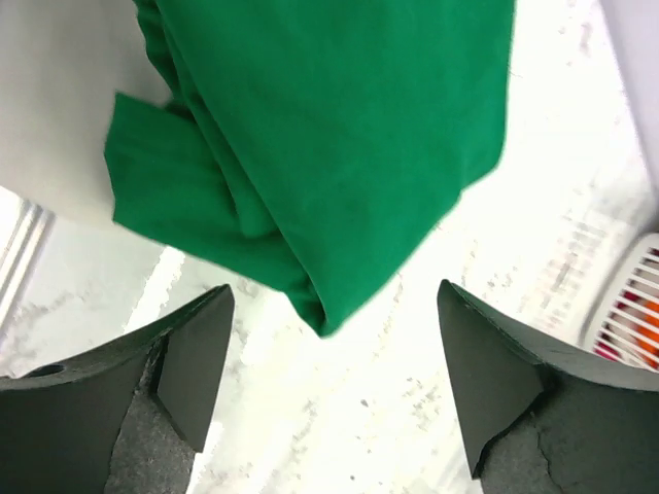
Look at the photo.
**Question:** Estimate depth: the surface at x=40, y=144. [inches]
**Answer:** Roughly 6.1 inches from the viewpoint.

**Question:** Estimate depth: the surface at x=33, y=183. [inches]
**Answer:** Roughly 6.4 inches from the viewpoint.

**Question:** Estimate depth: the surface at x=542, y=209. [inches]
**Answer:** Roughly 17.8 inches from the viewpoint.

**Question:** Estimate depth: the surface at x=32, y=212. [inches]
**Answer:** Roughly 6.5 inches from the viewpoint.

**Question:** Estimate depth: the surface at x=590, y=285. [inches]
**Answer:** Roughly 26.6 inches from the viewpoint.

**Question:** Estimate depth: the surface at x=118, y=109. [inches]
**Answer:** Roughly 6.3 inches from the viewpoint.

